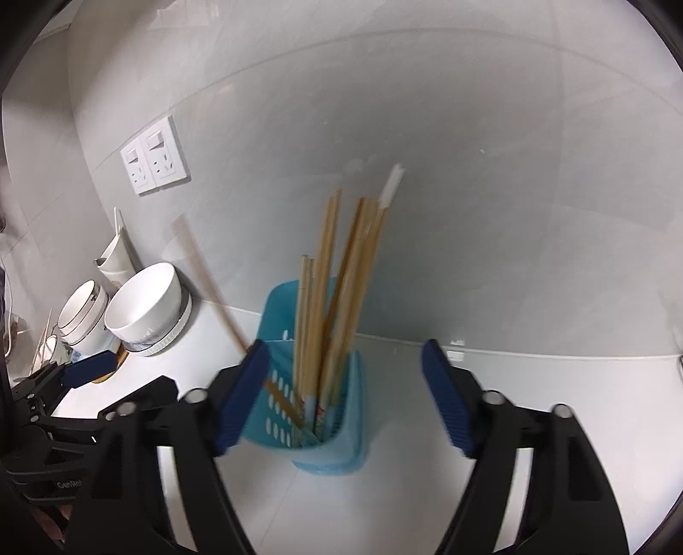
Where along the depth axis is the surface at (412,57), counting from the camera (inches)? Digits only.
5.0
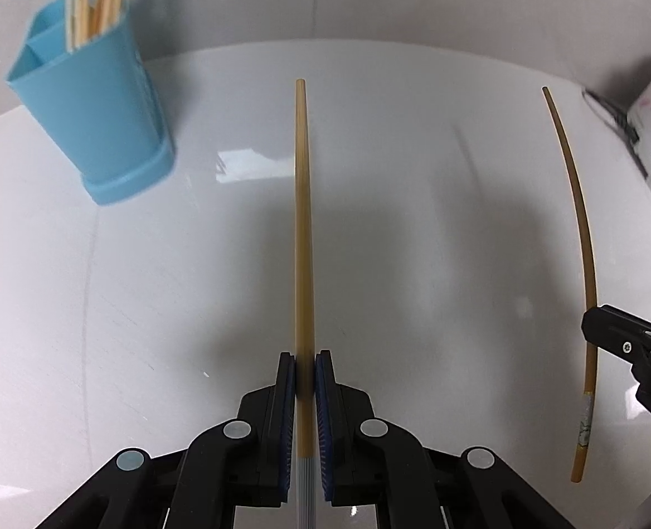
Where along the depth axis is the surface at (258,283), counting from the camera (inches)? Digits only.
8.1
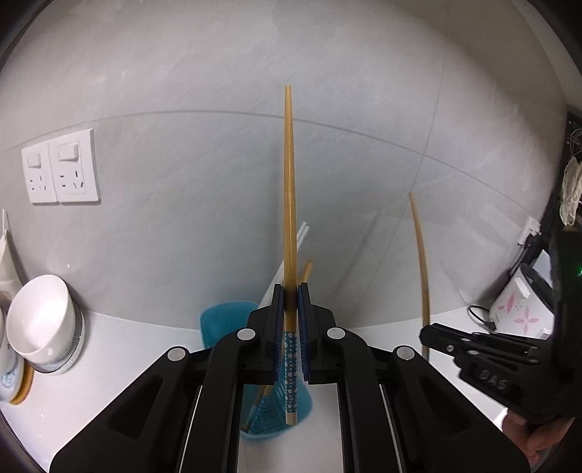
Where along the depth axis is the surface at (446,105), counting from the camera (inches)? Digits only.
7.1
